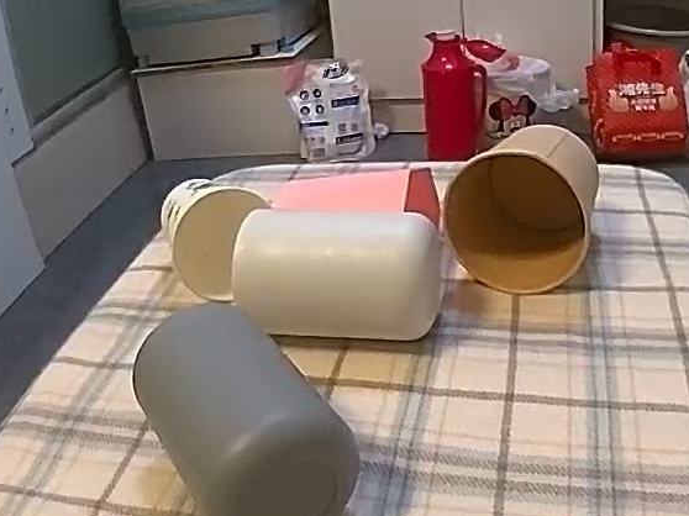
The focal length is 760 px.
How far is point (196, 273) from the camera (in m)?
0.45
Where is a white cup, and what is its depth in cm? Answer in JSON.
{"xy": [200, 214], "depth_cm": 43.6}
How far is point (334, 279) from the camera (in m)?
0.39
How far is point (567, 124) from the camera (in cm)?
190.7
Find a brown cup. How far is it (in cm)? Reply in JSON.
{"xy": [522, 203], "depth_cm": 50.3}
